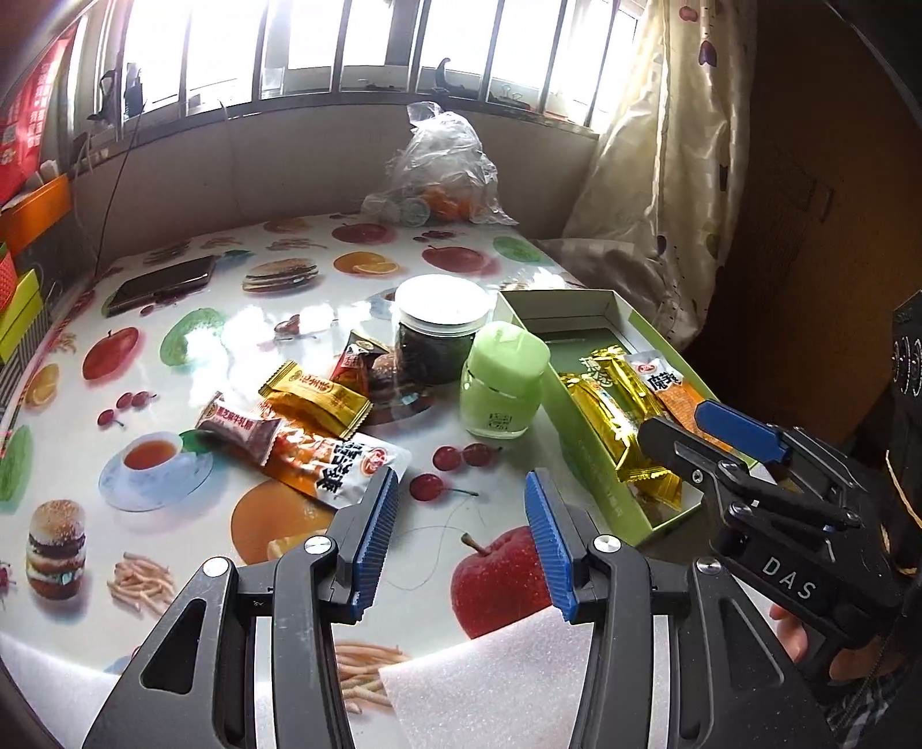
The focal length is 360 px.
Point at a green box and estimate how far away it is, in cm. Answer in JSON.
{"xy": [552, 313], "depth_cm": 35.4}
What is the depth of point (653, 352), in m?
0.299
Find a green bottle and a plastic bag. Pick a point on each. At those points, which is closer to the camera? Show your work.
Green bottle: at (507, 360), depth: about 20.5 cm
Plastic bag: at (443, 178), depth: about 46.3 cm
Comparison: 20.5 < 46.3
Answer: green bottle
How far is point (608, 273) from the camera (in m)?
0.642
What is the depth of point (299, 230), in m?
0.469
